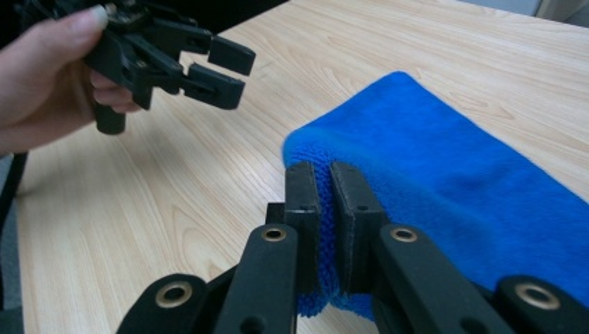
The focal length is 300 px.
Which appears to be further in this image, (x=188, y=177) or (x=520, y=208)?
(x=188, y=177)

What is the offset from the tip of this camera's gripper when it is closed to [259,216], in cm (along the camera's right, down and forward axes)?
(-3.7, 3.4, 13.4)

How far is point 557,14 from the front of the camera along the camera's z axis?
1.256 m

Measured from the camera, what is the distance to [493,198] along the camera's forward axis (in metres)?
0.220

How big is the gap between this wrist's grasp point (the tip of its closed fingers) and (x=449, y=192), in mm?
159

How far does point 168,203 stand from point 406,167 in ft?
0.688

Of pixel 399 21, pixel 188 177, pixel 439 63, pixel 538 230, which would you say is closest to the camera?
pixel 538 230

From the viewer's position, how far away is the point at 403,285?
0.181 feet

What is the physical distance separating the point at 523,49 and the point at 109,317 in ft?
1.538

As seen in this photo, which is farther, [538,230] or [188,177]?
[188,177]

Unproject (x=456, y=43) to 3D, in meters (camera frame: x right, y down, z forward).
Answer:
(0.196, -0.148, 0.362)

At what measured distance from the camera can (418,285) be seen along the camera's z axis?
0.173 feet

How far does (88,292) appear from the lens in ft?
0.743

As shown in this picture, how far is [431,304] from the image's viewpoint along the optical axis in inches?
1.92

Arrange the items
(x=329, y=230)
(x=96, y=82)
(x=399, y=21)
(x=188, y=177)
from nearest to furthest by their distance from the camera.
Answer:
(x=329, y=230)
(x=96, y=82)
(x=188, y=177)
(x=399, y=21)

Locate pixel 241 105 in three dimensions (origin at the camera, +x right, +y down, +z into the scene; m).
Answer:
(-0.062, -0.072, 0.352)

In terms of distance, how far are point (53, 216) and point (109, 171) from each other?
6.2 centimetres

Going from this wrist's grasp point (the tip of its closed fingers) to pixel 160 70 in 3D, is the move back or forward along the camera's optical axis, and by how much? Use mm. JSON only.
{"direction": "forward", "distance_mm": 90}

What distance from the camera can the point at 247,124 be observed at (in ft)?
1.069

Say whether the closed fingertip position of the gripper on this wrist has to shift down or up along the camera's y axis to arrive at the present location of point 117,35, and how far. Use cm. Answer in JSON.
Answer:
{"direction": "up", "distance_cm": 9.6}

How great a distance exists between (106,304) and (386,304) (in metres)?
0.230

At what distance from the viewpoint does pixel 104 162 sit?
32.5cm

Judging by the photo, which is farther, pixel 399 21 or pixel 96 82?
pixel 399 21

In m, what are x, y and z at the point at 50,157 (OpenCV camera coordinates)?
(-0.282, -0.010, 0.347)

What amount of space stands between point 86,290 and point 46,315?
2.9cm

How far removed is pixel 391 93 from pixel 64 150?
375 millimetres

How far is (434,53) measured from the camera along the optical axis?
0.356 meters
